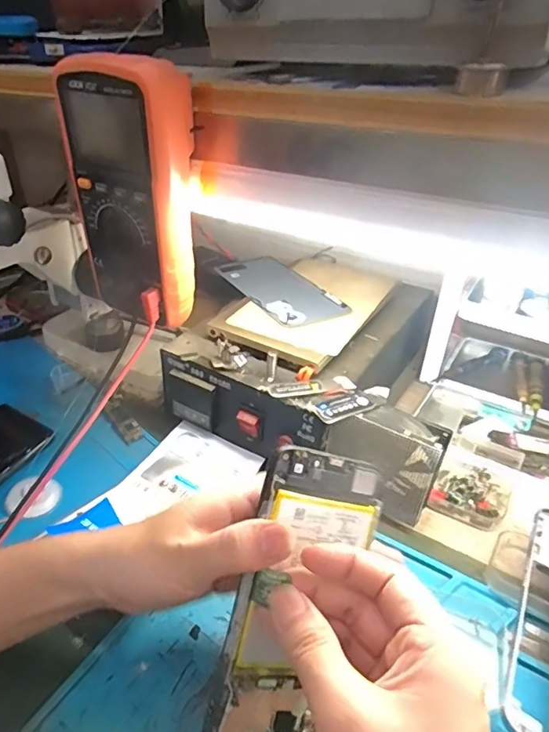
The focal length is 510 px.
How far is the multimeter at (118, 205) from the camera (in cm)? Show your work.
Edges: (130, 53), (133, 319)
True size ≈ 18.9 cm
Size in the image = sqrt((133 - 130)^2 + (319 - 53)^2) = 266 px
Depth = focal length * true size / size in the image = 510 * 18.9 / 266 = 36.2 cm
